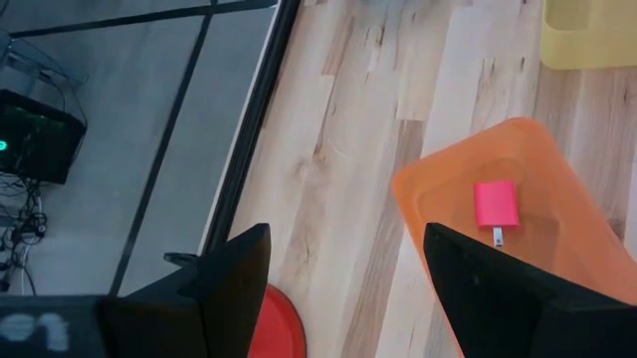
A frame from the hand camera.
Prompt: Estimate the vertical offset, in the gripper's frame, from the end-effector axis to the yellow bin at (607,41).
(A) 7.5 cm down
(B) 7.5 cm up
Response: B

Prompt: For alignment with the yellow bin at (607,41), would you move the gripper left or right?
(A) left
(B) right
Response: B

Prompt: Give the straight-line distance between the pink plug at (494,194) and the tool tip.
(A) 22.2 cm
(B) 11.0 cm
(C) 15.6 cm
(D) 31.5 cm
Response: A

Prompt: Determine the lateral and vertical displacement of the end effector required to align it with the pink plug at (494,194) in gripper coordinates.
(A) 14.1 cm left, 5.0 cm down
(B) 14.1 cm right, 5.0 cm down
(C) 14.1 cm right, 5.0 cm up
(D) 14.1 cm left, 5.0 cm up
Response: B

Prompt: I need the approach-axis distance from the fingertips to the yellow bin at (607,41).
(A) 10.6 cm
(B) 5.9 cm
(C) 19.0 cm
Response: C

